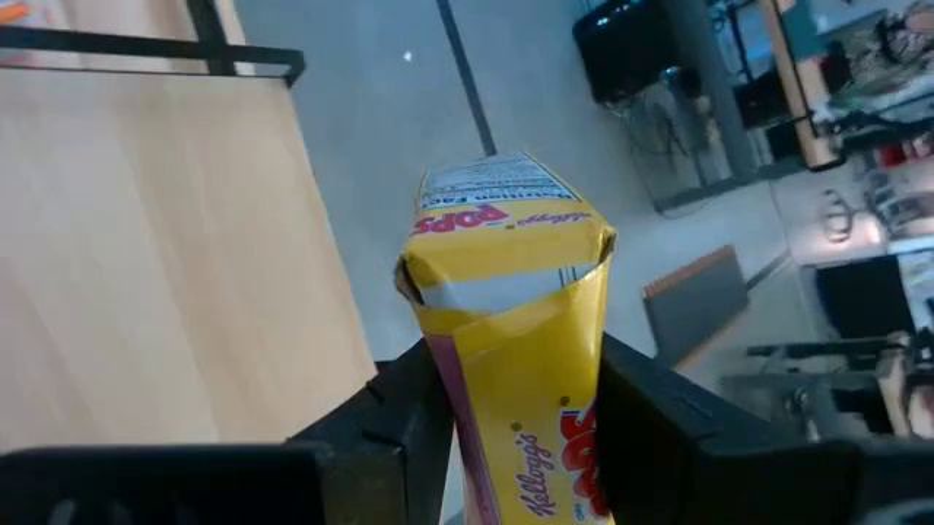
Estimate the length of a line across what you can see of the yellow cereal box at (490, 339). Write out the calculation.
Actual span: about 2.9 cm
Opposite edges: (423, 339), (601, 339)
Span in the image = 601 - 423 = 178 px
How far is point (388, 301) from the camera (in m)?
1.484
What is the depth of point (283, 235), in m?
0.318
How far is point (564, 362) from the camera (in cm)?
7.3
